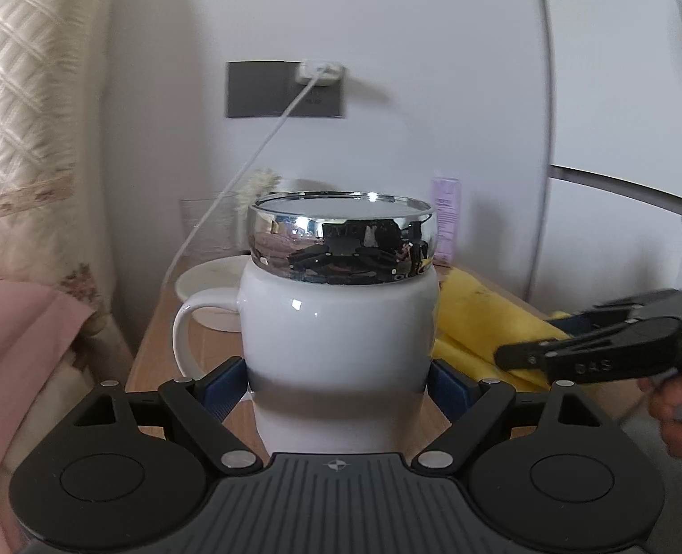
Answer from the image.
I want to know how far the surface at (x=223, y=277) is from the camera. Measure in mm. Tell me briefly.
353 millimetres or so.
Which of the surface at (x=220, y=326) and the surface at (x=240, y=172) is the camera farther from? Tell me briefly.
It would be the surface at (x=240, y=172).
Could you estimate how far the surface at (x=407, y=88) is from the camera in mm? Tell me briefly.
That's 469 millimetres.
